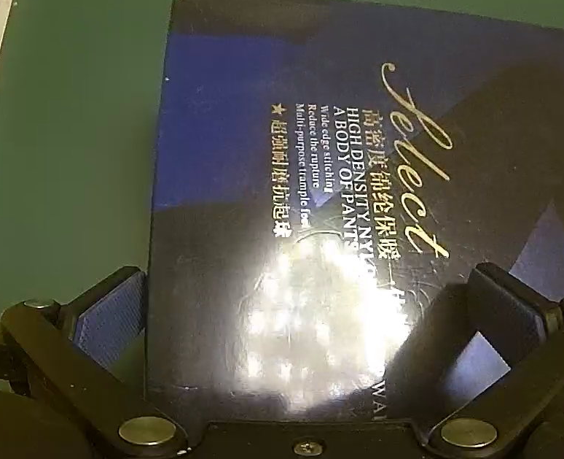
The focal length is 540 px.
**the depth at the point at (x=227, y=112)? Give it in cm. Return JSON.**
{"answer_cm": 16}

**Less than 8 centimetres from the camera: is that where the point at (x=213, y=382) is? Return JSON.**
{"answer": false}

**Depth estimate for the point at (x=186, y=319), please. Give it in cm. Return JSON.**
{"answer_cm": 13}

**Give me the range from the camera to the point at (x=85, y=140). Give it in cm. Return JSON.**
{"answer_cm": 24}

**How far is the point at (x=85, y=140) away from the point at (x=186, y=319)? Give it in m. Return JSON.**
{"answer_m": 0.14}

